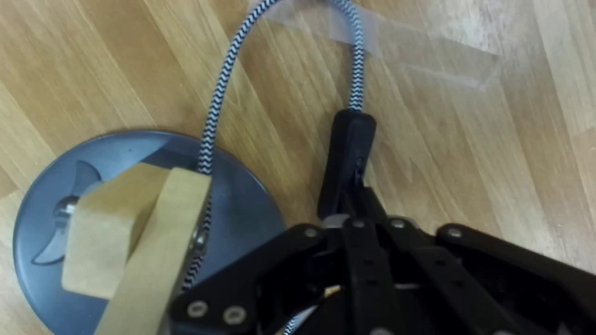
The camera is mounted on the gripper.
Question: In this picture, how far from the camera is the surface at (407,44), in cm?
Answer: 17 cm

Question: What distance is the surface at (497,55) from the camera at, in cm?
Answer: 18 cm

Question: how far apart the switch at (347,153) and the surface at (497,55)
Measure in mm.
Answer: 94 mm

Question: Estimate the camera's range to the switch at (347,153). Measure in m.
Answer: 0.17 m

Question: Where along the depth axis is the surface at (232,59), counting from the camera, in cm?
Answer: 15 cm

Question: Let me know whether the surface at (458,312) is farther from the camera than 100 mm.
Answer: no

